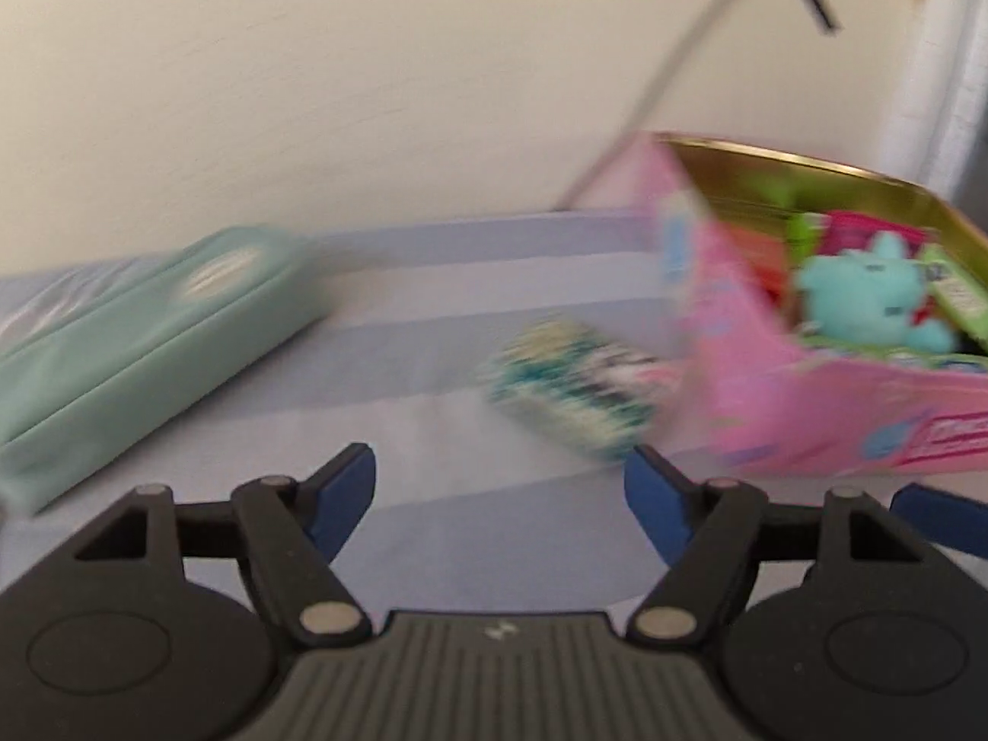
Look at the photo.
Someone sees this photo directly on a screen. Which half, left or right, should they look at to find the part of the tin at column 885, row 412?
Right
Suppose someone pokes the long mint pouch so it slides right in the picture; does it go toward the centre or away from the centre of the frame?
Toward the centre
